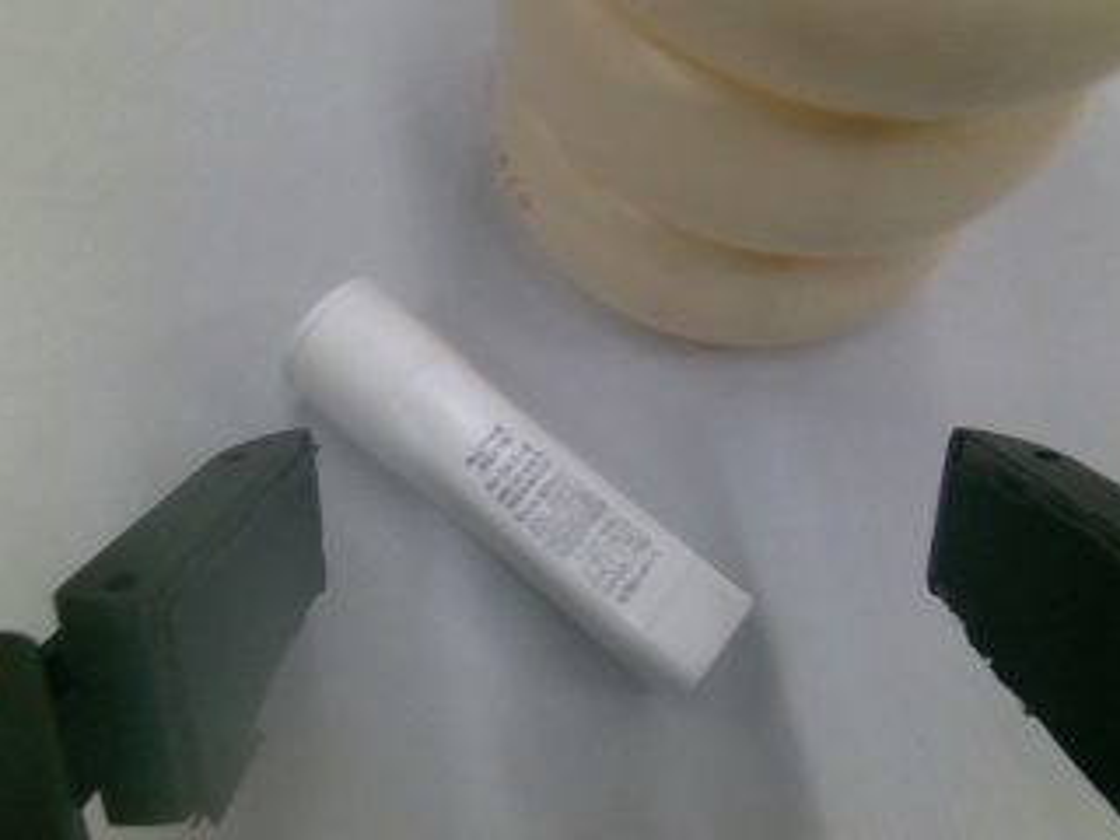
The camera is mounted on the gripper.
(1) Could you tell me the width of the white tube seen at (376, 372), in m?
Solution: 0.020 m
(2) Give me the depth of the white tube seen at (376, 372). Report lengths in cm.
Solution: 12.6 cm
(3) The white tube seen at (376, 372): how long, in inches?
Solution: 3.4 in
